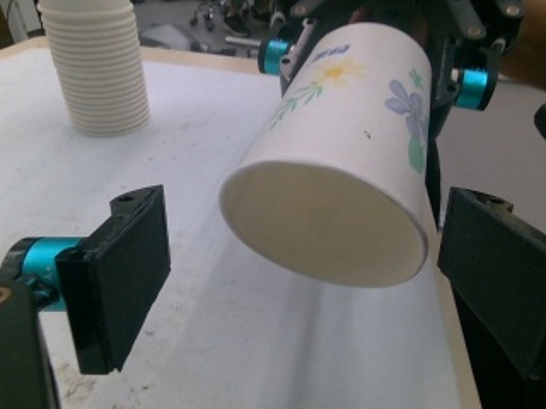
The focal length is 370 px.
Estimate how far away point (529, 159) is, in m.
1.509
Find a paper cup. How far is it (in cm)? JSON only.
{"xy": [323, 198], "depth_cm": 10.3}
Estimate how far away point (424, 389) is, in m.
0.175
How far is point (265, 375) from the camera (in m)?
0.176
